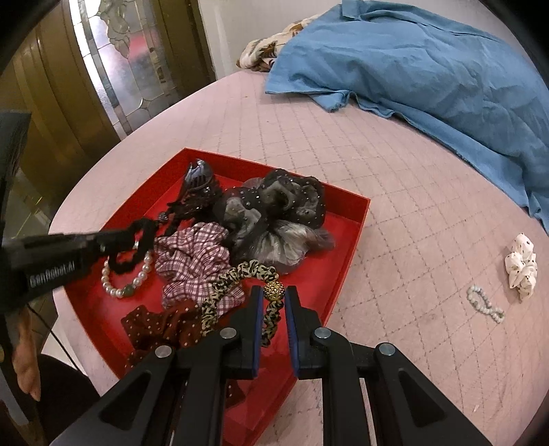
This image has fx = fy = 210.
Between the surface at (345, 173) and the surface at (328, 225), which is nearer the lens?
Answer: The surface at (328, 225) is closer.
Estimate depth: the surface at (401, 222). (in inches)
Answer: Maybe 7.8 inches.
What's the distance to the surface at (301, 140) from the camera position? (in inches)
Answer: Close to 11.5 inches.
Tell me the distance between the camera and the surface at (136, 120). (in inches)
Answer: About 26.7 inches.
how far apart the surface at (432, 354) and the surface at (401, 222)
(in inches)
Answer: It comes to 5.5 inches.
